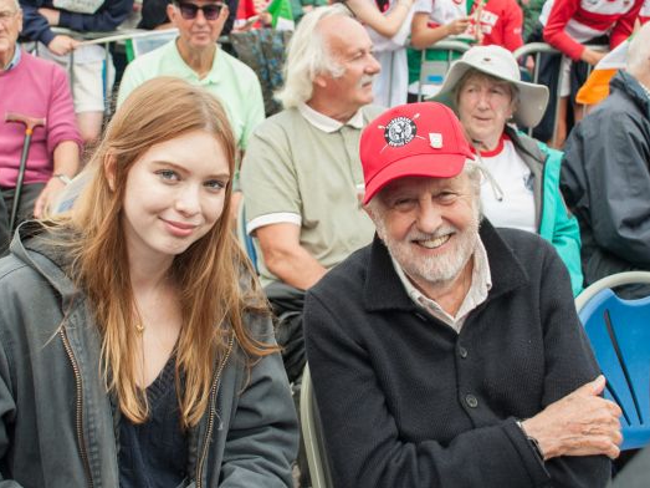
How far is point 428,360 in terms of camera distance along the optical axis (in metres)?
2.45

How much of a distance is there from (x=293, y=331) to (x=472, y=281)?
1.12 meters

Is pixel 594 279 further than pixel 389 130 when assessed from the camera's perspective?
Yes

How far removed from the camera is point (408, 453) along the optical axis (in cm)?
234

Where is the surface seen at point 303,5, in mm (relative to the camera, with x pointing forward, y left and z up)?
(6519, 143, 1605)

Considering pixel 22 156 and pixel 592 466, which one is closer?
pixel 592 466

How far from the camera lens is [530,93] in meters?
4.39

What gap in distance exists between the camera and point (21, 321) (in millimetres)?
2116

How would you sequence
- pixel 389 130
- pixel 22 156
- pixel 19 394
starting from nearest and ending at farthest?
1. pixel 19 394
2. pixel 389 130
3. pixel 22 156

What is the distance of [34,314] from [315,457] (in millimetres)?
820

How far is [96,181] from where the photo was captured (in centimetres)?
233

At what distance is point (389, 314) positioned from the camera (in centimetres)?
248

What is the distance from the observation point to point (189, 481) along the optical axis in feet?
7.64

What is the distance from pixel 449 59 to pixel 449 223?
12.8ft

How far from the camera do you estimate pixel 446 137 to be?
2.53m

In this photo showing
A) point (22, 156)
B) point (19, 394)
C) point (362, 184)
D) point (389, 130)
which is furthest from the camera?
point (22, 156)

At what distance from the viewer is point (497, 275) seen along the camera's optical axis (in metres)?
2.53

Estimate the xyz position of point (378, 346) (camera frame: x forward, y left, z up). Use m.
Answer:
(2.42, -0.13, -0.26)

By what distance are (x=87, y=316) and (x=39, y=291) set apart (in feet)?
0.41

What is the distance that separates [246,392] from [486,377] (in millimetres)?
600

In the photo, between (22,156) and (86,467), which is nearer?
(86,467)

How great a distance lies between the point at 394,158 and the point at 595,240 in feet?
6.86

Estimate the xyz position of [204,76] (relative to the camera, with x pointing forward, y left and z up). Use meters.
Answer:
(5.21, 0.65, 0.90)
